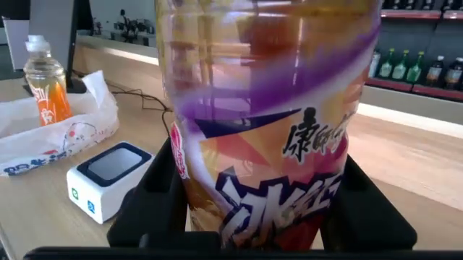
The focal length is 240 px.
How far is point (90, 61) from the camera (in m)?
1.070
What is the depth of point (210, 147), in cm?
6.6
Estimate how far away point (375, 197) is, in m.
0.076
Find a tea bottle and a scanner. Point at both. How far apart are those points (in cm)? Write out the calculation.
Tea bottle: pixel (267, 123), depth ≈ 6.0 cm
Scanner: pixel (113, 179), depth ≈ 33.5 cm
Difference in the image plane ≈ 18.9 cm
Depth difference = 33.5 - 6.0 = 27.5 cm
Straight-line distance = √(difference in the image plane² + depth difference²) = √(18.9² + 27.5²) = 33.4 cm
